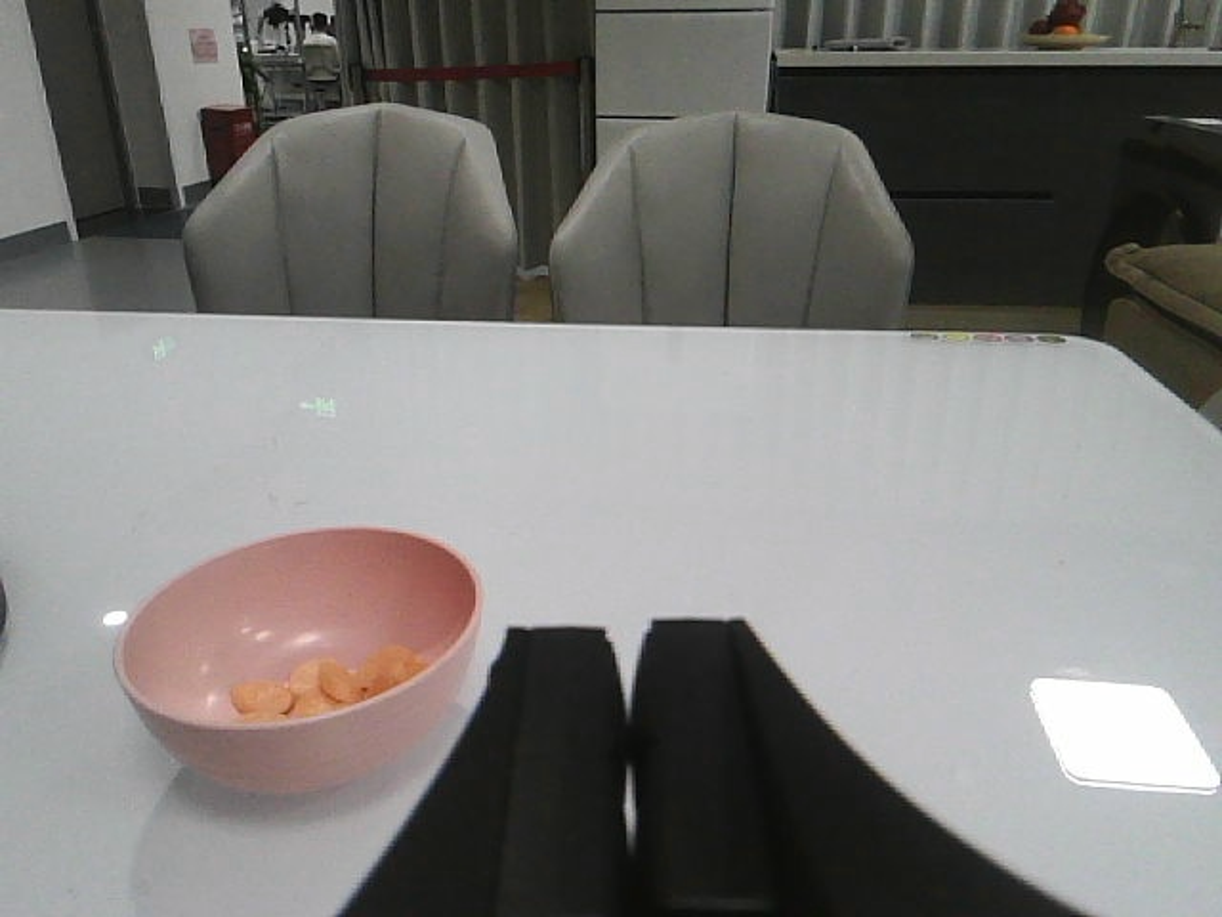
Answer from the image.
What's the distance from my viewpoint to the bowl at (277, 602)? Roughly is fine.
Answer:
~0.41 meters
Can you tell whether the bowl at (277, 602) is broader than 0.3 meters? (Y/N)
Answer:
N
